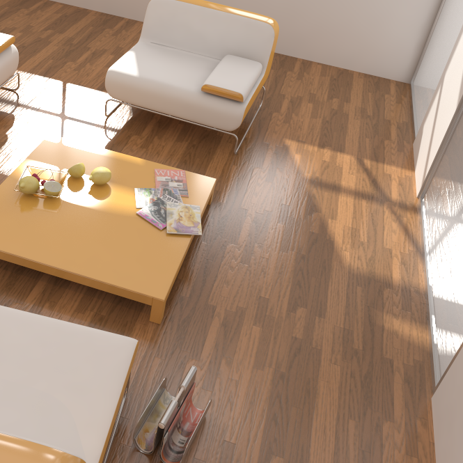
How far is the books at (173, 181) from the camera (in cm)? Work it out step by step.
Endpoints: (154, 182), (186, 182)
Physical size ≈ 17.1 cm
Size in pixels = 186 - 154 = 32 px
Focal length ≈ 620 px
Depth = focal length × physical size / size in pixels = 620 × 17.1 / 32 = 331.3 cm
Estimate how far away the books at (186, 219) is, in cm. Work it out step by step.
Endpoints: (166, 219), (200, 219)
Physical size ≈ 16.9 cm
Size in pixels = 200 - 166 = 34 px
Depth = focal length × physical size / size in pixels = 620 × 16.9 / 34 = 308.2 cm
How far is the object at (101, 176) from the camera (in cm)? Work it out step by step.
Endpoints: (89, 175), (111, 175)
Physical size ≈ 11.2 cm
Size in pixels = 111 - 89 = 22 px
Depth = focal length × physical size / size in pixels = 620 × 11.2 / 22 = 315.6 cm
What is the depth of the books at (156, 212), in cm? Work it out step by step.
Endpoints: (170, 195), (151, 224)
Physical size ≈ 17.1 cm
Size in pixels = √((170 - 151)² + (224 - 195)²) = 35 px
Depth = focal length × physical size / size in pixels = 620 × 17.1 / 35 = 302.9 cm
